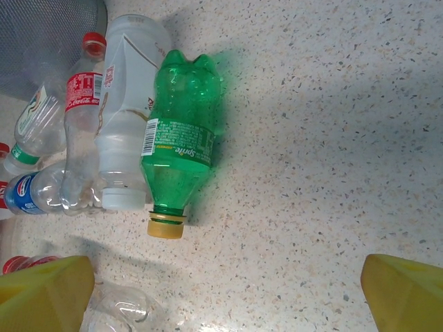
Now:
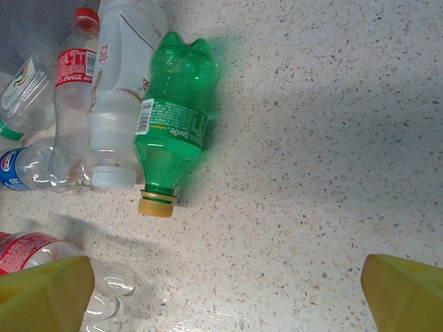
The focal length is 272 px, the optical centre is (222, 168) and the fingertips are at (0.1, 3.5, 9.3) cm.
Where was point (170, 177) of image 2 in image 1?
[179, 196]
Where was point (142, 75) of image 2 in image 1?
[147, 94]
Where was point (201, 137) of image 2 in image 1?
[208, 154]
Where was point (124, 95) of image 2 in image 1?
[130, 115]
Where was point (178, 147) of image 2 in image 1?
[185, 166]
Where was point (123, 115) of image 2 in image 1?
[129, 136]
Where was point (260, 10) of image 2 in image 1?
[263, 21]
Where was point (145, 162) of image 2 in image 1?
[153, 183]
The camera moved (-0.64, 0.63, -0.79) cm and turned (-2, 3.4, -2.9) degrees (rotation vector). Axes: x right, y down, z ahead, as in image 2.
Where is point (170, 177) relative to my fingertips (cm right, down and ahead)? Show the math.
Same point in image 1: (179, 196)
Lens distortion: small
With the camera's turn undone = (179, 196) rotated by (2, -3.4, 2.9) degrees = (161, 184)
Disparity in x = 161 − 170 = -9 px, too small to triangulate
Depth by eye ≈ 23.0 cm
Right of the camera = (x − centre x) × depth / focal length = (170 − 222) × 23.0 / 272 = -4.4 cm
Down from the camera = (y − centre y) × depth / focal length = (177 − 168) × 23.0 / 272 = 0.8 cm
Offset = (right, down, depth) − fingertips = (-4.4, 0.8, 23.0) − (0.1, 3.5, 9.3) = (-4.5, -2.7, 13.7) cm
Between the fingers? no
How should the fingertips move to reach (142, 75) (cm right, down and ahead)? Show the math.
Same point in image 1: (147, 94)
Lens distortion: small
With the camera's turn undone = (147, 94) rotated by (2, -3.4, 2.9) degrees = (133, 78)
Disparity in x = 133 − 142 = -9 px, too small to triangulate
Depth by eye ≈ 26.7 cm
Right of the camera ≈ -7.9 cm
Down from the camera ≈ -9.3 cm
Offset = (right, down, depth) − fingertips = (-7.9, -9.3, 26.7) − (0.1, 3.5, 9.3) = (-8.0, -12.8, 17.4) cm
Between the fingers? no
